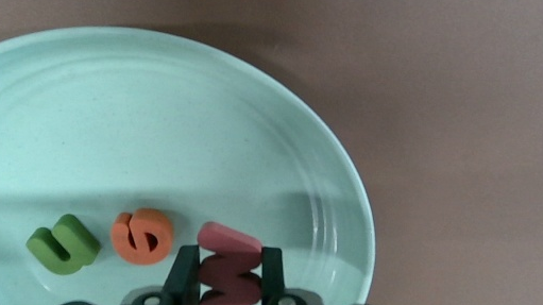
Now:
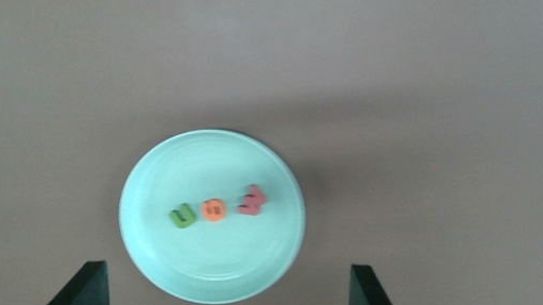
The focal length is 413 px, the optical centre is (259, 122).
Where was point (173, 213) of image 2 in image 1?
[38, 238]
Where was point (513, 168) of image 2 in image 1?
out of view
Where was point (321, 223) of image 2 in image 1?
[396, 271]
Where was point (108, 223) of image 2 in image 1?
out of view
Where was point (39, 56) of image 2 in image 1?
out of view
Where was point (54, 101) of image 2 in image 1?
out of view
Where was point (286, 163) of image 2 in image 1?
[341, 133]
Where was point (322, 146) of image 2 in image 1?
[442, 98]
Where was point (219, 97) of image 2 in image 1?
out of view
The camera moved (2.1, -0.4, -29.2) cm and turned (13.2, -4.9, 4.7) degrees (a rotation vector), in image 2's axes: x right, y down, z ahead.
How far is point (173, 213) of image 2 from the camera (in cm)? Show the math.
Match in image 1: (38, 238)
Lens distortion: small
Without the rotation = (38, 238) rotated by (-13.2, 4.9, -4.7) degrees = (77, 360)
Parallax in y = 360 − 213 = 147 px
Pixels from centre = 360 − 122 = 238 px
Depth = (focal length × move down − pixels from centre × move ahead) / parallax = (413 × (-0.4) − 238 × (-29.2)) / 147 = (-165.2 − (-6949.6)) / 147 = 6784.4 / 147 = 46.2 cm
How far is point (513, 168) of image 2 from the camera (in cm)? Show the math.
Match in image 1: out of view, so can't triangulate
Depth by eye ≈ 44.9 cm
